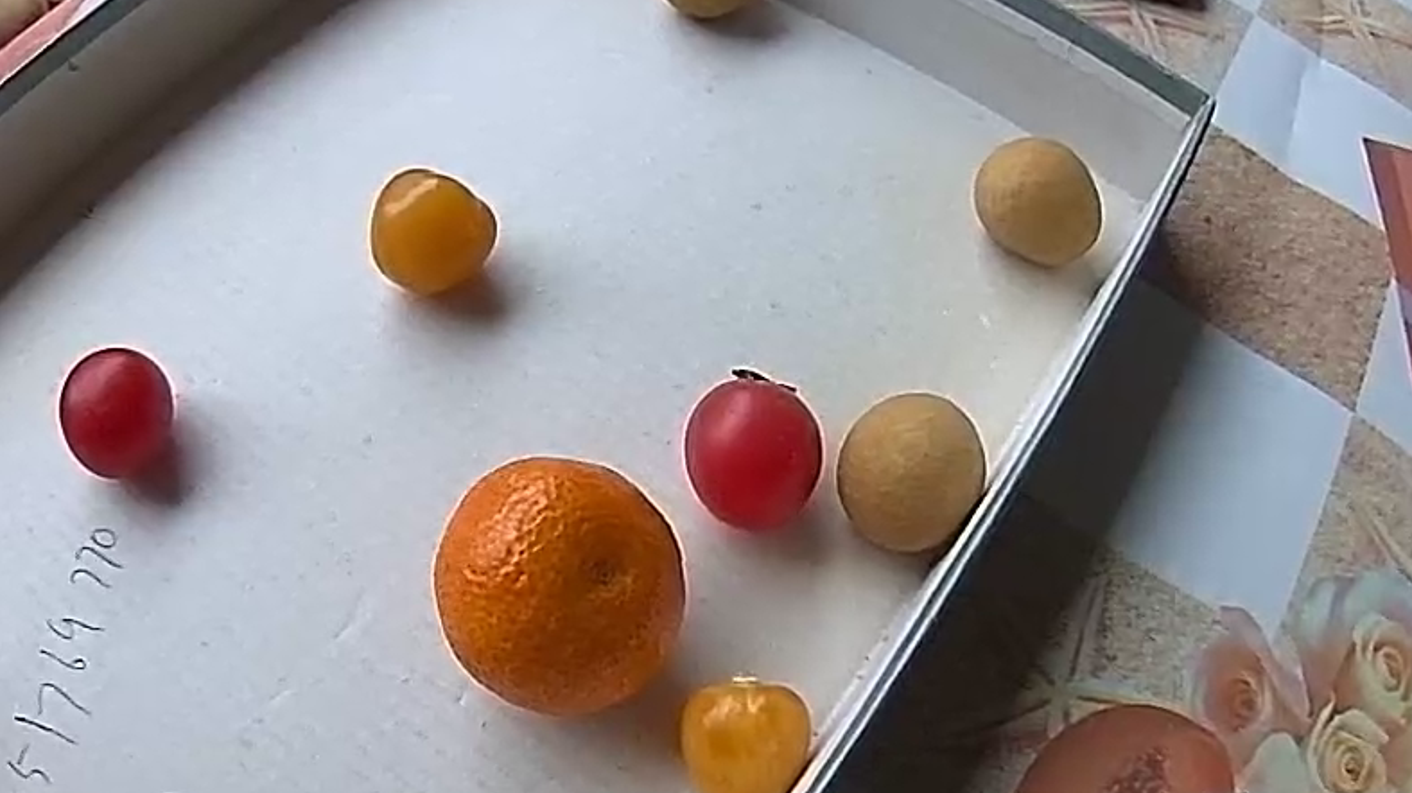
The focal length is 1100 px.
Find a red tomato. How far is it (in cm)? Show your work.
Location: (752, 440)
Opposite edges: (700, 399), (807, 505)
Size in pixels = sqrt((807 - 700)**2 + (505 - 399)**2) = 151 px
Actual size ~ 2.5 cm
Depth = focal length * actual size / size in pixels = 1100 * 2.5 / 151 = 18.2 cm
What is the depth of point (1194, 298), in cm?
23.1
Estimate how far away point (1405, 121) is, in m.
0.273
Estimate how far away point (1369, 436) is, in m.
0.219
